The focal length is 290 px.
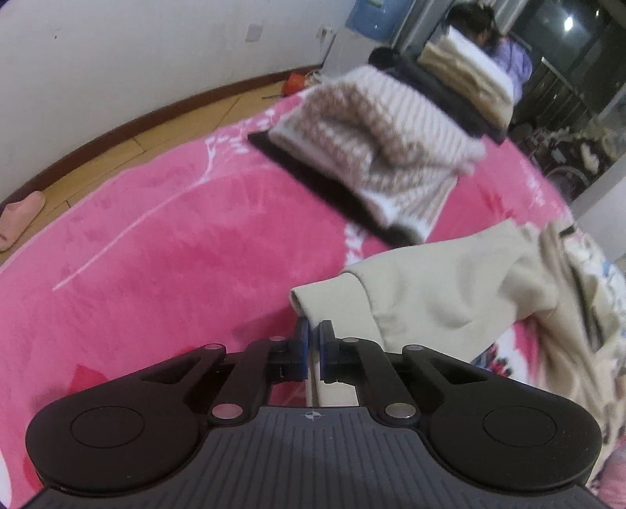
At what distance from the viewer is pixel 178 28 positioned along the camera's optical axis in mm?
652

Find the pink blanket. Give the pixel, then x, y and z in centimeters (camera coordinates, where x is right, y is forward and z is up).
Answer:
[157, 255], at (-13.8, 22.7, 0.5)

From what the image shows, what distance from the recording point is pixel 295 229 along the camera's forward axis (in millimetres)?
289

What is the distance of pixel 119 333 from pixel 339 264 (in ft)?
0.69

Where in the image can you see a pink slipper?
(20,219)

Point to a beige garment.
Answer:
(450, 282)

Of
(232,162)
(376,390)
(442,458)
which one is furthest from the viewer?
(232,162)

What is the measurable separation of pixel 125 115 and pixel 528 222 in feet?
4.10

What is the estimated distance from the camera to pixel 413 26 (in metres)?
1.20

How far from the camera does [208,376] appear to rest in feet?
0.26

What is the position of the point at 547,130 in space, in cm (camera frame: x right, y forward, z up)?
(182.1, 161.4, 103.1)

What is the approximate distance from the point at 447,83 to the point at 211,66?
2.975 ft

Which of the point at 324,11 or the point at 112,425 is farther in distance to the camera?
the point at 324,11

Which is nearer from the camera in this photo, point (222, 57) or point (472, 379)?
point (472, 379)

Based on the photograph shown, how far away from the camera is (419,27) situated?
1.19m

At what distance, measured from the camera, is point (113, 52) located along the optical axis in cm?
54.2

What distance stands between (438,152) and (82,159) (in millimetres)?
1085

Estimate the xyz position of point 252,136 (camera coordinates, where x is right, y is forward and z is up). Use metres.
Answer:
(-0.079, 0.333, 0.153)

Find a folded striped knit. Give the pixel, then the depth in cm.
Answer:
(376, 141), 26.9 cm

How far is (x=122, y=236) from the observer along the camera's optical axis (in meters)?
0.22

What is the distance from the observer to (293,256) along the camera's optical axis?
0.900ft
